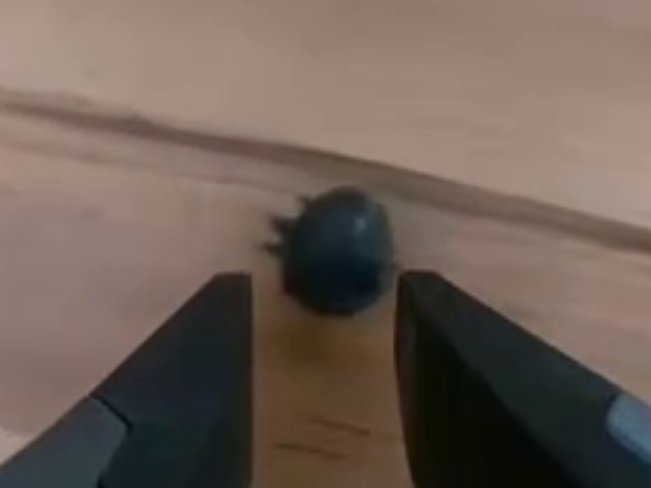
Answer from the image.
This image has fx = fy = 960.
* **the dark berry at (338, 241) depth from viewpoint:** 12 centimeters
* **depth at the spot at (329, 427):** 12 centimeters
* **depth to the spot at (421, 252):** 13 centimeters
* **depth at the spot at (507, 261):** 13 centimeters
* **the spot at (421, 483) distance to camera:** 10 centimeters
* **depth at the spot at (466, 96):** 13 centimeters
* **the spot at (45, 249) range from camera:** 13 centimeters
